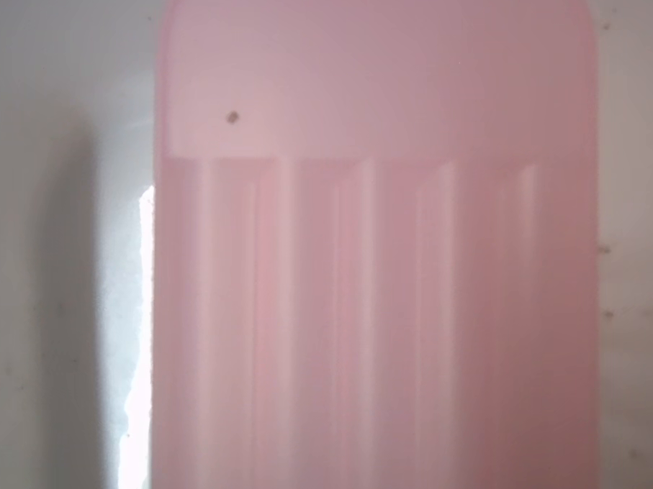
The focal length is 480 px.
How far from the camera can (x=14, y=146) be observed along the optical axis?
0.360 ft

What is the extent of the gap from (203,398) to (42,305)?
67mm

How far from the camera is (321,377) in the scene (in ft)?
0.225

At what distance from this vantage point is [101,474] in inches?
4.65

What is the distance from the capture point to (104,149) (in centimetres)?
12.5

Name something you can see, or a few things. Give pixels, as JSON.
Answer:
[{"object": "pink pencil case", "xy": [372, 294]}]

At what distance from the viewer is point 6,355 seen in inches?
4.37

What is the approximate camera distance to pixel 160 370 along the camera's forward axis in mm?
71

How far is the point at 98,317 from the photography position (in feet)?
0.400

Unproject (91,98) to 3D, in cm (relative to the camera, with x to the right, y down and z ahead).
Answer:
(-5.4, -3.1, 12.0)

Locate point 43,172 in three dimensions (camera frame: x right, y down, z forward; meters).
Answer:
(-0.063, -0.015, 0.116)

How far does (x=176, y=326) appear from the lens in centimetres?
7.1
